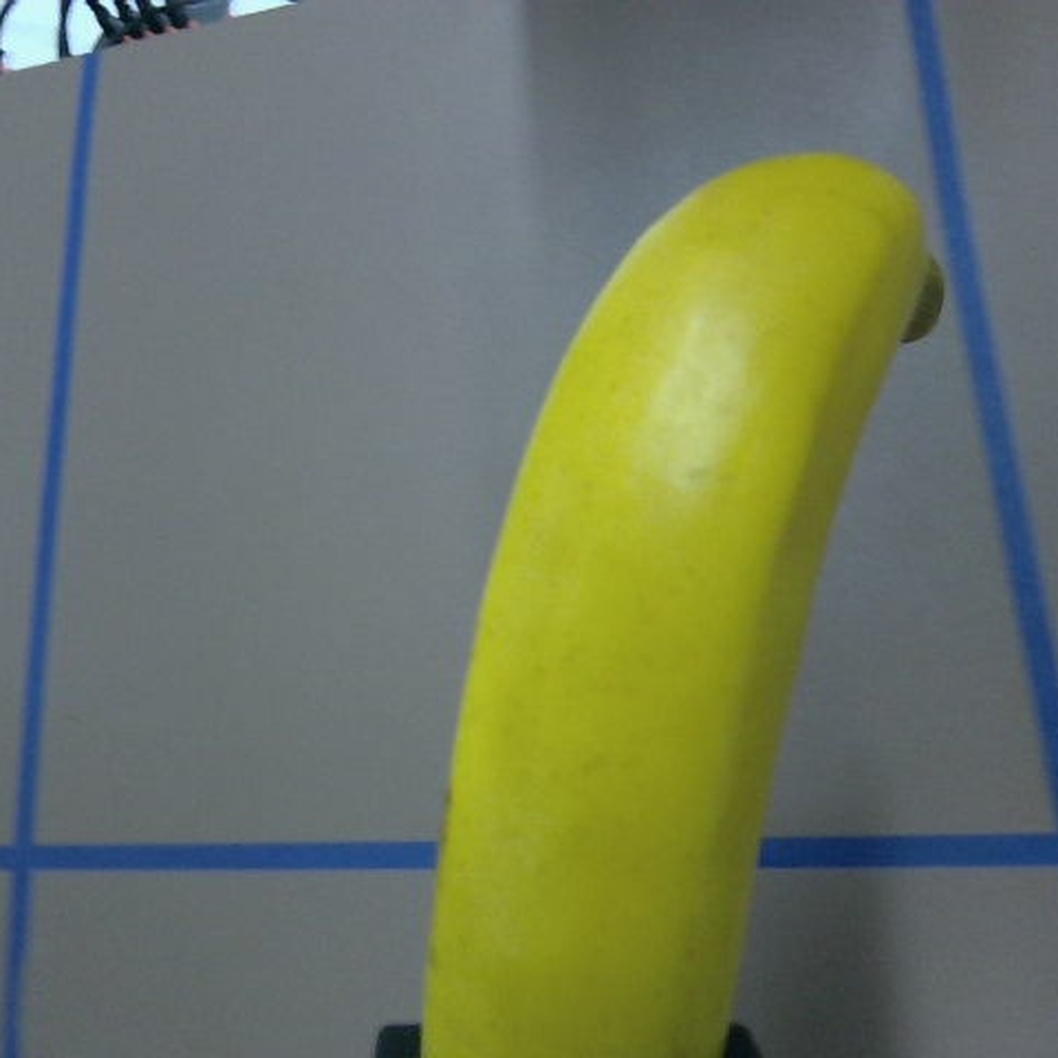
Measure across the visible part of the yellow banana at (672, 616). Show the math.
Actual span ≈ 3.8 cm
Endpoints: (492, 565), (799, 653)
Span in the image = √((799 - 492)² + (653 - 565)²) = 319 px
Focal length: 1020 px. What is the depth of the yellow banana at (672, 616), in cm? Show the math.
Depth = focal length × actual span / span in the image = 1020 × 3.8 / 319 = 12.2 cm
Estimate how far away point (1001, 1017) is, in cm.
32.1
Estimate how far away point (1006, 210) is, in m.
0.38
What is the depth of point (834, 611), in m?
0.36
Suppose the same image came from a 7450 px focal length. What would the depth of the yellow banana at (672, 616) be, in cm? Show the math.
Depth = focal length × actual span / span in the image = 7450 × 3.8 / 319 = 88.7 cm
